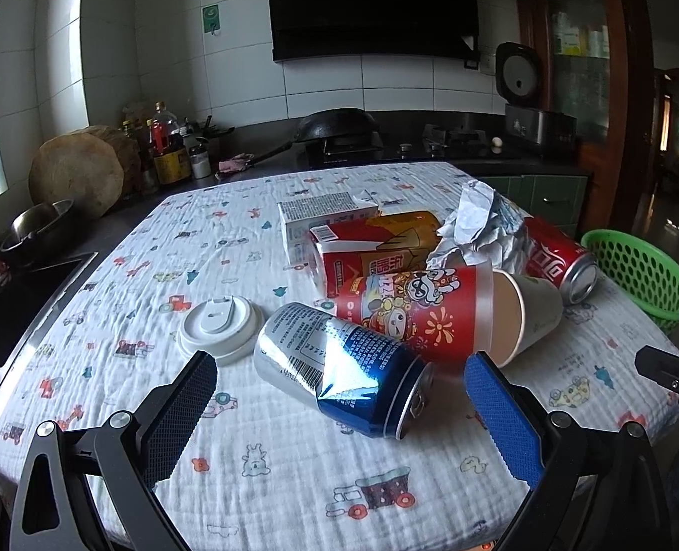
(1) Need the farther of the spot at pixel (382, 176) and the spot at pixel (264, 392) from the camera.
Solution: spot at pixel (382, 176)
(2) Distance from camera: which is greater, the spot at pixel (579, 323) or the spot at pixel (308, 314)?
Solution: spot at pixel (579, 323)
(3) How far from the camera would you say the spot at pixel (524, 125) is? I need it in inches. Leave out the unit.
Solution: 37.9
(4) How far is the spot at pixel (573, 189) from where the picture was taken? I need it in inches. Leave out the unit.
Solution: 36.0
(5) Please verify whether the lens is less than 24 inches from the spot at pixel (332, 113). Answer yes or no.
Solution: No
